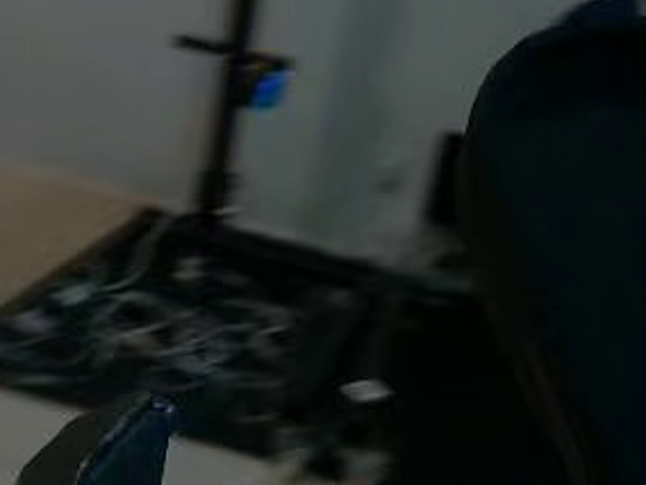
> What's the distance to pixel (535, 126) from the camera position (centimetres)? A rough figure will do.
Around 21 centimetres.
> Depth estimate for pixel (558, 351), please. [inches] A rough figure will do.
Depth: 7 inches.
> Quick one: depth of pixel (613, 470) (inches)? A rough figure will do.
Close to 6 inches.
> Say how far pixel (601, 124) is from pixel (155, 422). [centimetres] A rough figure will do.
roughly 15 centimetres
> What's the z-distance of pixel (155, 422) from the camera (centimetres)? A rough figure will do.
10 centimetres from the camera.
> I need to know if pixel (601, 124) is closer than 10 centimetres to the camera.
no
